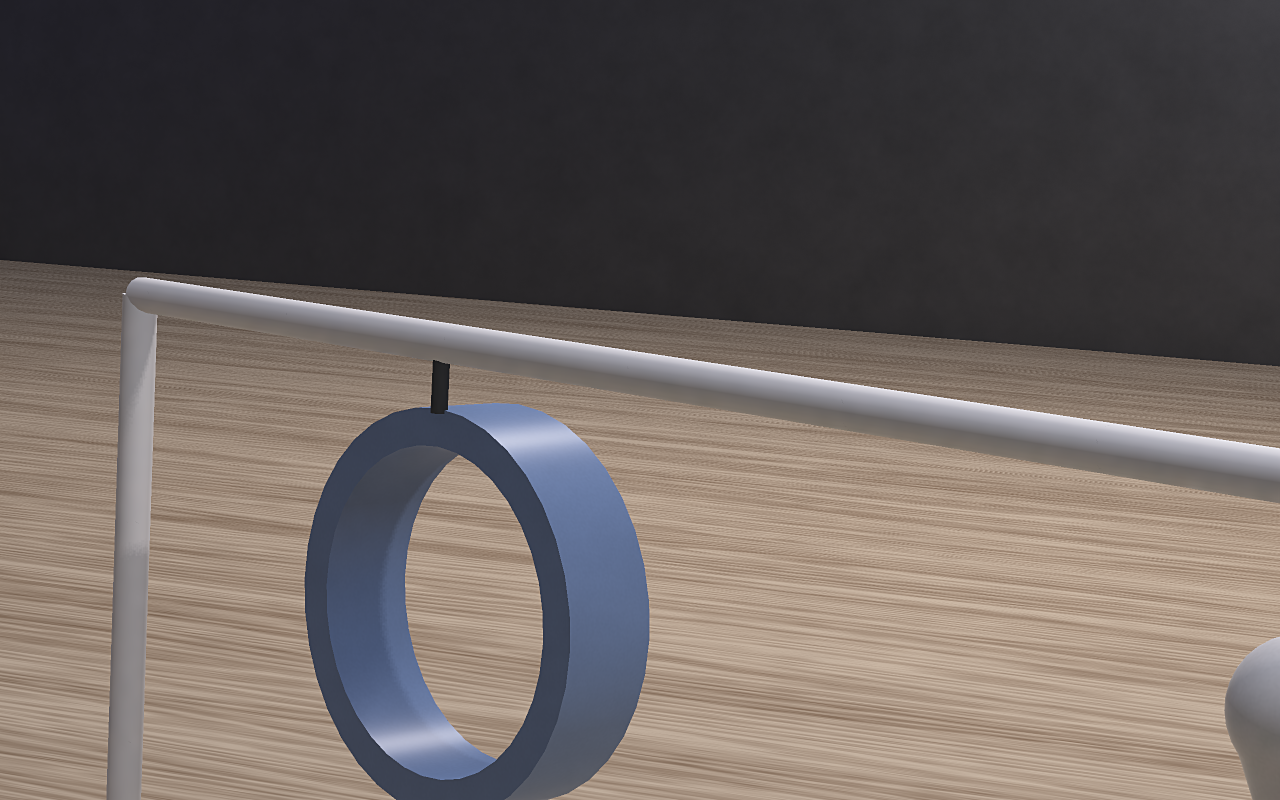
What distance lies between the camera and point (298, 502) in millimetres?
1748

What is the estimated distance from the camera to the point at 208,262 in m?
3.776

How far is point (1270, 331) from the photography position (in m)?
3.268

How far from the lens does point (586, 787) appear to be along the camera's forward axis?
105.5cm

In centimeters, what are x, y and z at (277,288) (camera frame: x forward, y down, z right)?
(363.7, -16.0, -52.1)

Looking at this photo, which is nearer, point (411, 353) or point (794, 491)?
point (411, 353)

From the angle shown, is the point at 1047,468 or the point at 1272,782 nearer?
the point at 1272,782

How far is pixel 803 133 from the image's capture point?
345.3 cm

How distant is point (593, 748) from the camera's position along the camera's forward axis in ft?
1.840

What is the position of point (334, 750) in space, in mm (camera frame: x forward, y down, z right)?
(1092, 151, -132)

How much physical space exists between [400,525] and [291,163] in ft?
10.366

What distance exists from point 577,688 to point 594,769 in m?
0.032

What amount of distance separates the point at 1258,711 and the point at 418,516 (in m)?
1.334

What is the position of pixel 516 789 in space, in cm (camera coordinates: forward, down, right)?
(55.6, 8.5, -2.7)

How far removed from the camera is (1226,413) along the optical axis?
2.661 metres

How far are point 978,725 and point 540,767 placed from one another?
2.233 ft

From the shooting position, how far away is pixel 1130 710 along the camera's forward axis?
1.253 metres

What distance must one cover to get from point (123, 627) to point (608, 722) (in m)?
0.161

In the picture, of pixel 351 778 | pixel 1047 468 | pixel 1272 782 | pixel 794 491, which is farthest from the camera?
pixel 1047 468

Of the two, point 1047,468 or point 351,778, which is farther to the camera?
point 1047,468

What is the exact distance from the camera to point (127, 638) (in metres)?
0.657

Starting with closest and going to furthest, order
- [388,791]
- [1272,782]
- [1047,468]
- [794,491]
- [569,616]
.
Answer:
[1272,782]
[569,616]
[388,791]
[794,491]
[1047,468]

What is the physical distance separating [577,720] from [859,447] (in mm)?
1677
